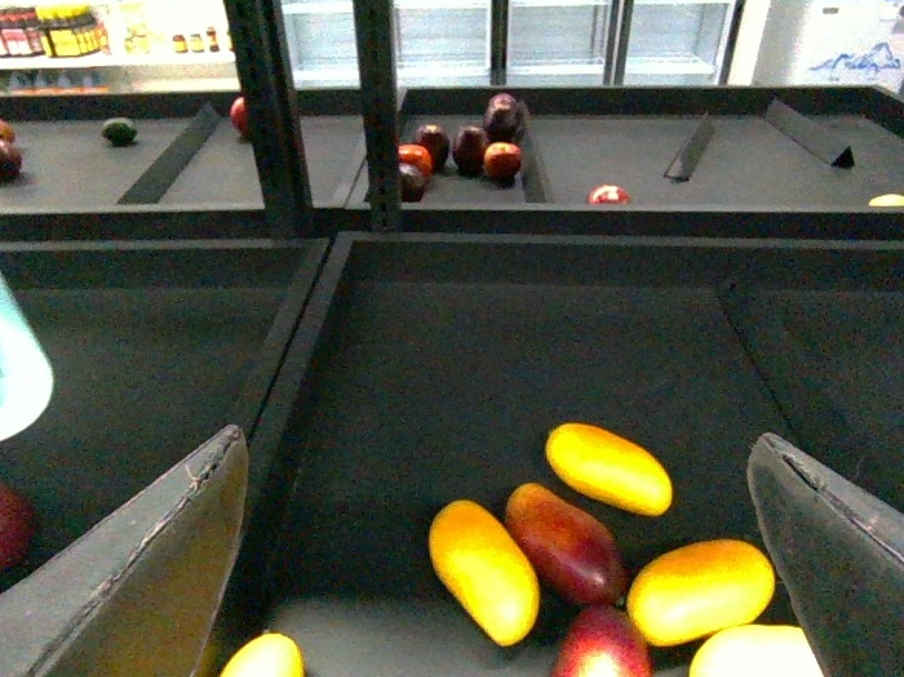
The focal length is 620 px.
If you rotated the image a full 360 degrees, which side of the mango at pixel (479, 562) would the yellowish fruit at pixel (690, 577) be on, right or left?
right
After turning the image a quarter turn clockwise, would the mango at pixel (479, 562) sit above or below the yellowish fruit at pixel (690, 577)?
above
